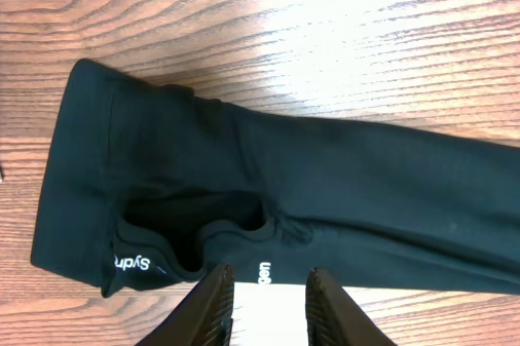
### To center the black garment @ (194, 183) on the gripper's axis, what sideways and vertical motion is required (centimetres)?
left: 6.3 centimetres, then down: 6.3 centimetres

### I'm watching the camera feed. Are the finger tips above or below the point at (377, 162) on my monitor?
below

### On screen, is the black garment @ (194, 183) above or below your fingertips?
above

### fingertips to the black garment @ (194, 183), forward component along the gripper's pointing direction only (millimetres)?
roughly 165 millimetres

